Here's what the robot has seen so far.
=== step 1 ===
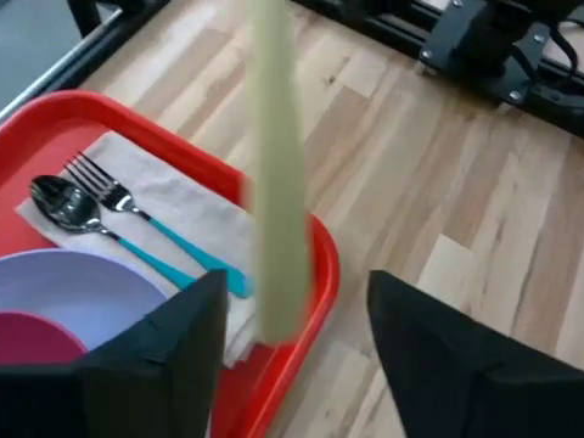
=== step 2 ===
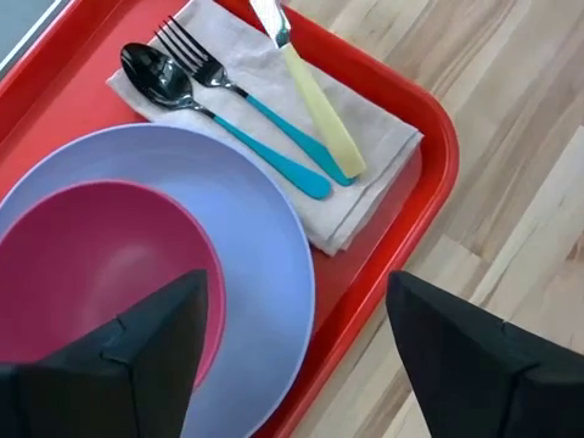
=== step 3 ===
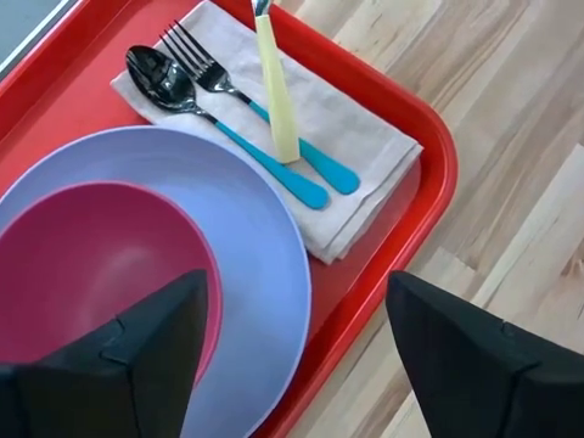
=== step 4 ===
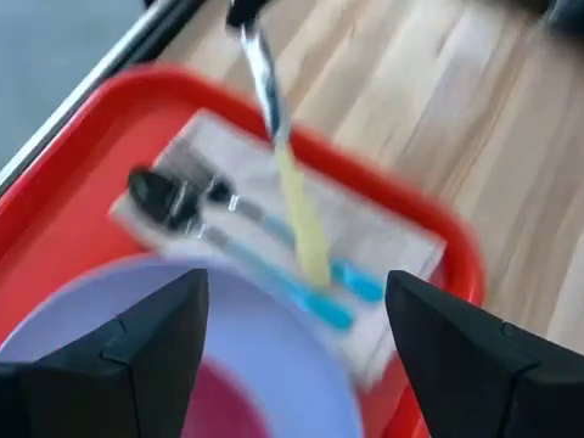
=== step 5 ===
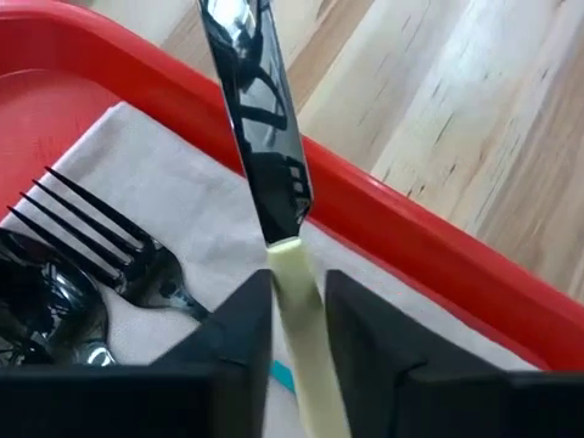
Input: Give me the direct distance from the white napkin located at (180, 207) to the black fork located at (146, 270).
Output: roughly 1.1 in
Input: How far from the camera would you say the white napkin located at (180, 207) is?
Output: roughly 6.4 in
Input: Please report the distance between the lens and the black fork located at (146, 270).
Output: roughly 6.1 in
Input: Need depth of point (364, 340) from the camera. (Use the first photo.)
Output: roughly 13.7 in
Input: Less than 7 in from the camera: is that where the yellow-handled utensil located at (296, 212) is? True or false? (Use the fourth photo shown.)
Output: false
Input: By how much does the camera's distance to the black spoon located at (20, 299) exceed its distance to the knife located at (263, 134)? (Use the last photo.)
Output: roughly 1.3 in
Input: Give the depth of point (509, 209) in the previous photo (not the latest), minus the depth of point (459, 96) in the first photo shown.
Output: -4.9 in
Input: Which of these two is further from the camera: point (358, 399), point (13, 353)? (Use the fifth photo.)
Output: point (13, 353)
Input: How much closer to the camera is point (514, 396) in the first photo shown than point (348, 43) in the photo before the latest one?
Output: 13.5 in
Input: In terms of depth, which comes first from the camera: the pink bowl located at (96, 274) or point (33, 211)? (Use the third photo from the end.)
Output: point (33, 211)
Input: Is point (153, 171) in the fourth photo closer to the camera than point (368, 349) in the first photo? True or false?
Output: true
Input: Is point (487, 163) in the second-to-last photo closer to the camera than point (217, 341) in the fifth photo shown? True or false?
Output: false
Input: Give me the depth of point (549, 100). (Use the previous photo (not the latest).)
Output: roughly 15.4 in
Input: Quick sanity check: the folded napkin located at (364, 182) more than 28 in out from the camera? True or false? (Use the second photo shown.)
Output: false
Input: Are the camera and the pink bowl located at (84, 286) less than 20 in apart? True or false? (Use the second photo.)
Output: true
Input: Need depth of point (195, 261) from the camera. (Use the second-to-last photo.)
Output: roughly 10.8 in
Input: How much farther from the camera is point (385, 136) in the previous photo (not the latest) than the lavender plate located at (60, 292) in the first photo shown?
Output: 1.9 in
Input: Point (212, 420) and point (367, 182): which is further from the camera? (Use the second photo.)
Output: point (367, 182)
